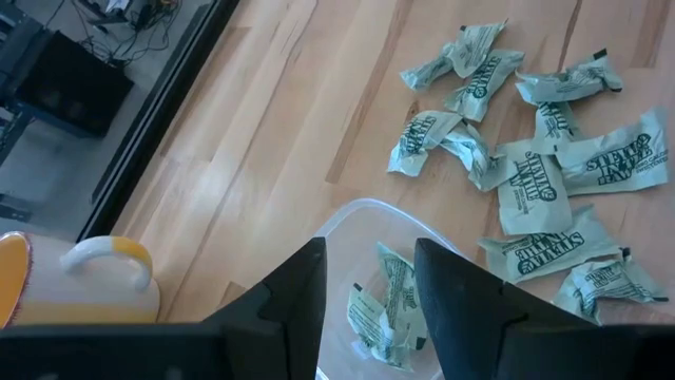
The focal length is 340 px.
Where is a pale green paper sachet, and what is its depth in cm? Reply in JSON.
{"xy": [432, 122], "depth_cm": 21.8}
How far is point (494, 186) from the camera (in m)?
0.192
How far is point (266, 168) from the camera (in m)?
0.290
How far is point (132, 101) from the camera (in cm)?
226.7
